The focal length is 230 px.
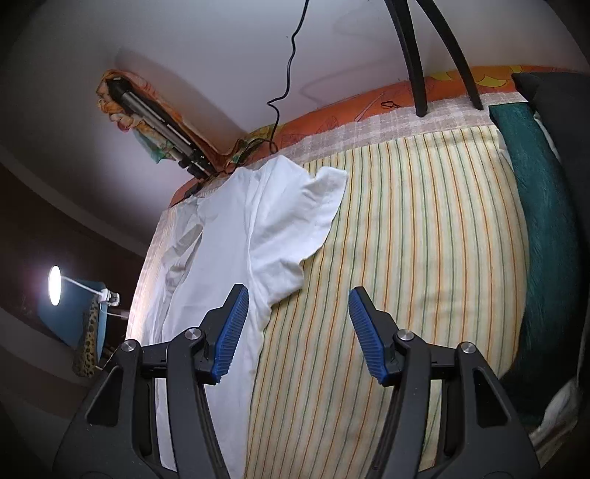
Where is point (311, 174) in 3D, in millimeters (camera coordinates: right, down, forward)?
(17, -61, 237)

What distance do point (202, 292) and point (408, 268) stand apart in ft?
0.719

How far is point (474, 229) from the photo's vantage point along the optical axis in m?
0.109

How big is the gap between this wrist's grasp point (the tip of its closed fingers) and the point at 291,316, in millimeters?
49

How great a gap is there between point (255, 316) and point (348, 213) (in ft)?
0.376

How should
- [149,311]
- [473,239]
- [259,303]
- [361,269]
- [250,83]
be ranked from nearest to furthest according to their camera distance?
[473,239] → [361,269] → [259,303] → [250,83] → [149,311]

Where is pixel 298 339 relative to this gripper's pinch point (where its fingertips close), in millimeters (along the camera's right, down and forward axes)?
(1, 42, 26)

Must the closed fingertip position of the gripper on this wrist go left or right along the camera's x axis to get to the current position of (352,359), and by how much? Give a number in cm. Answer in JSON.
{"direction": "right", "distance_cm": 3.5}

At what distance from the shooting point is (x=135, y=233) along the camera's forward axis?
1298mm

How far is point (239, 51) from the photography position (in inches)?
8.88

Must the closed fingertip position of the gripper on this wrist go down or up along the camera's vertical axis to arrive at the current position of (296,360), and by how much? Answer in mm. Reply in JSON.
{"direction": "down", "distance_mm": 56}

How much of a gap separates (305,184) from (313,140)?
100mm

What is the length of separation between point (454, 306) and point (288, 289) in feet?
0.395

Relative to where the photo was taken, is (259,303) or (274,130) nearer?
(259,303)

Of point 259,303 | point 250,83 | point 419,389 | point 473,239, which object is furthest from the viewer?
point 250,83

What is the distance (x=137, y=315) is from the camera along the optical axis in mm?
418

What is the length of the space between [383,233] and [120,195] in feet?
3.431

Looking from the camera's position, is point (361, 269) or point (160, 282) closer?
point (361, 269)

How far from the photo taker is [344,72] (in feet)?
0.757

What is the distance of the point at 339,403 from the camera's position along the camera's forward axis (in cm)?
11.2

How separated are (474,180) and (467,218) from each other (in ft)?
0.103

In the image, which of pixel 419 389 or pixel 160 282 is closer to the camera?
pixel 419 389

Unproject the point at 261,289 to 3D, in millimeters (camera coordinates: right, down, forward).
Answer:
(-27, 46, 182)

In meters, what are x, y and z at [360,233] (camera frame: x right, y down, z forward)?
(0.049, 0.000, 0.166)

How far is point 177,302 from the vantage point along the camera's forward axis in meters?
0.275

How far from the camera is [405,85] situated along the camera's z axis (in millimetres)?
213

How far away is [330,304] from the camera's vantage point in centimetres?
15.4
